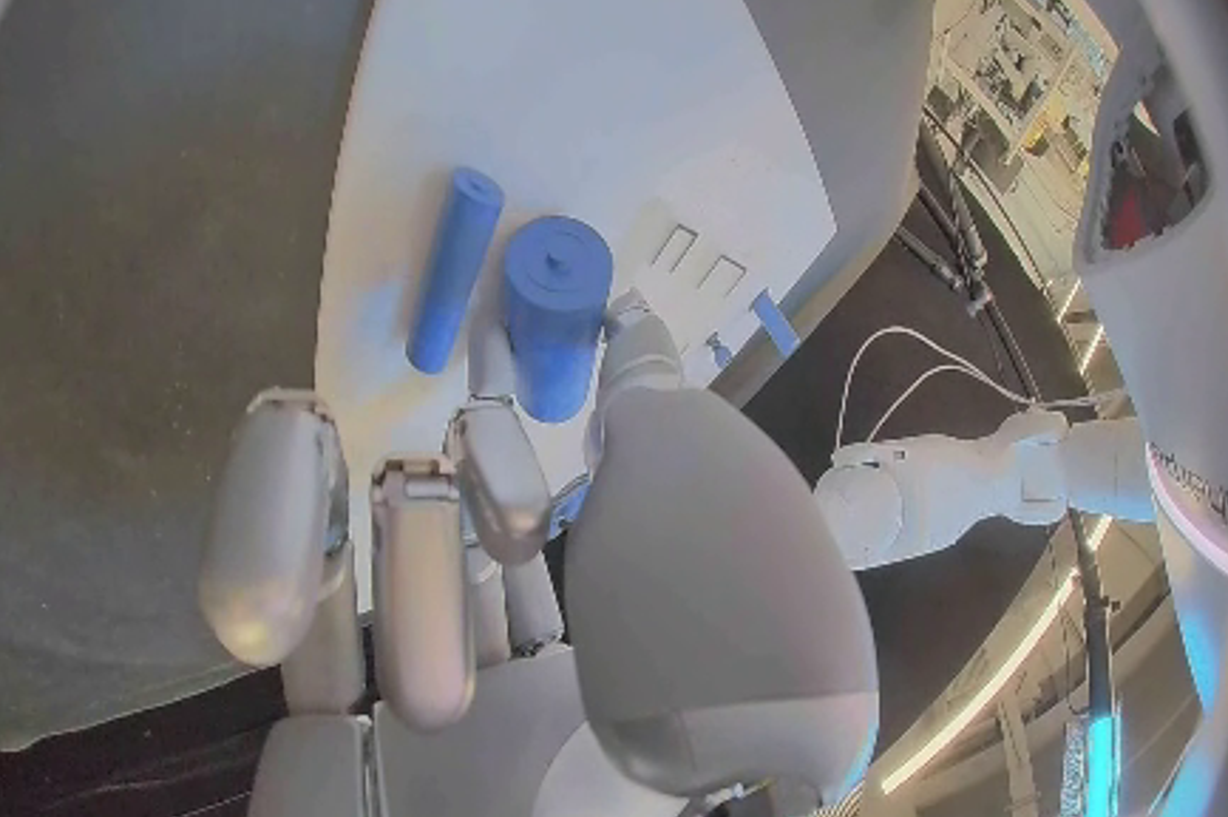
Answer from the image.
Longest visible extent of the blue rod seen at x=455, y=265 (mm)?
50 mm
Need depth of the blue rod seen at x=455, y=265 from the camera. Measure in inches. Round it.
4 in
